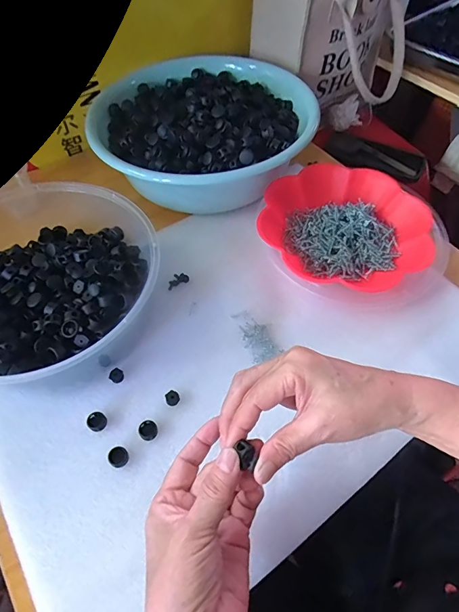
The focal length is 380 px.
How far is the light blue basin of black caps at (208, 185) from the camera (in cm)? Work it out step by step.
Endpoints: (84, 127), (318, 127)
True span ≈ 32.7 cm
Span in the image = 318 - 84 = 234 px
Depth = focal length * true span / span in the image = 380 * 32.7 / 234 = 53.1 cm
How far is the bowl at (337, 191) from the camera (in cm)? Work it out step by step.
Endpoints: (256, 227), (433, 227)
True span ≈ 22.5 cm
Span in the image = 433 - 256 = 177 px
Depth = focal length * true span / span in the image = 380 * 22.5 / 177 = 48.3 cm
